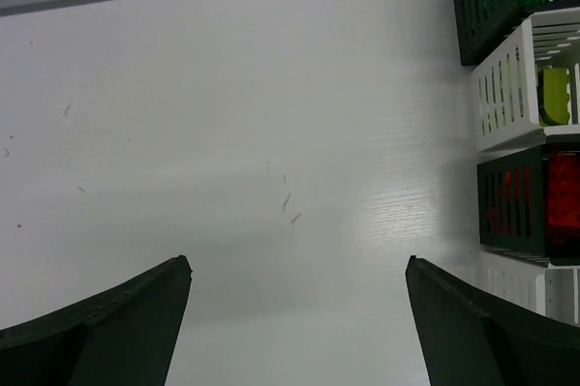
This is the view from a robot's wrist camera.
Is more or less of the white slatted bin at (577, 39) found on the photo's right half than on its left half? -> more
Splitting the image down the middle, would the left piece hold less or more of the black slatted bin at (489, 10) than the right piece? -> less
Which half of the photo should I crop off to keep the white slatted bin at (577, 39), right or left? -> left
